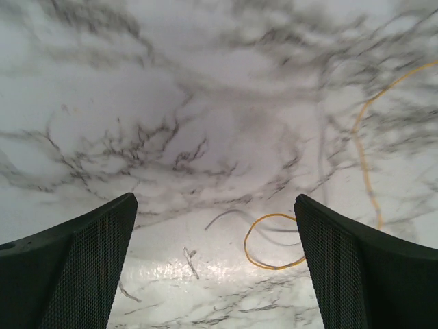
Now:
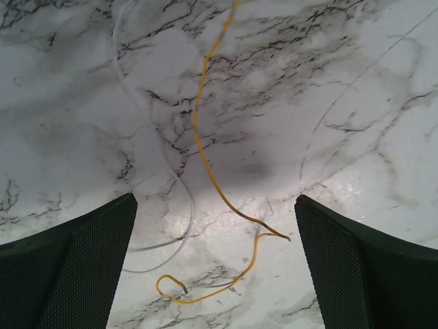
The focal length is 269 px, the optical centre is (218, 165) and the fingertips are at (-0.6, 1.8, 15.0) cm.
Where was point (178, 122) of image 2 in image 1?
[339, 144]
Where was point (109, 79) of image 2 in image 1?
[309, 99]
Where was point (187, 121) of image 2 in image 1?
[344, 145]
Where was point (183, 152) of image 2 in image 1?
[333, 165]
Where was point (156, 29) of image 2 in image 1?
[347, 82]
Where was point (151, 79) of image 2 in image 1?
[334, 109]
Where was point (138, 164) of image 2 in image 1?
[302, 161]
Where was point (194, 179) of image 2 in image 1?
[333, 187]
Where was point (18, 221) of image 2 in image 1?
[193, 174]
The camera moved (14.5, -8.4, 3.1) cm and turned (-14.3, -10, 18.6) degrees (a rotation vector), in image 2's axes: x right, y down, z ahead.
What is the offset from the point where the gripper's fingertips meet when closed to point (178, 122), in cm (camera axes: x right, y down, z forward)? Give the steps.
Same point in image 1: (339, 144)
Lens distortion: small
Corrected for the turn = (339, 144) rotated by (14.3, 10, -18.6) degrees = (385, 14)
Parallax in x = 385 - 178 = 207 px
Pixels from centre = 385 - 218 = 167 px
Depth = (focal length × move right - pixels from centre × move ahead) / parallax = (269 × 14.5 - 167 × 3.1) / 207 = (3900.5 - 517.7) / 207 = 3382.8 / 207 = 16.3 cm
Right of the camera = (x - centre x) × depth / focal length = (178 - 218) × 16.3 / 269 = -2.4 cm
Down from the camera = (y - centre y) × depth / focal length = (122 - 165) × 16.3 / 269 = -2.6 cm
From the fingertips = (right, down, depth) - fingertips = (-2.4, -2.6, 16.3) - (-0.6, 1.8, 15.0) = (-1.8, -4.4, 1.3) cm
If I closed now, would that point be between the fingertips? no
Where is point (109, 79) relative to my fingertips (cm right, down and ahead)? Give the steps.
Same point in image 1: (309, 99)
Lens distortion: small
Corrected for the turn = (309, 99) rotated by (14.3, 10, -18.6) degrees = (335, -27)
Parallax in x = 335 - 109 = 226 px
Pixels from centre = 335 - 218 = 117 px
Depth = (focal length × move right - pixels from centre × move ahead) / parallax = (269 × 14.5 - 117 × 3.1) / 226 = (3900.5 - 362.7) / 226 = 3537.8 / 226 = 15.7 cm
Right of the camera = (x - centre x) × depth / focal length = (109 - 218) × 15.7 / 269 = -6.4 cm
Down from the camera = (y - centre y) × depth / focal length = (79 - 165) × 15.7 / 269 = -5.0 cm
From the fingertips = (right, down, depth) - fingertips = (-6.4, -5.0, 15.7) - (-0.6, 1.8, 15.0) = (-5.8, -6.8, 0.7) cm
If I closed now, would that point be between the fingertips? no
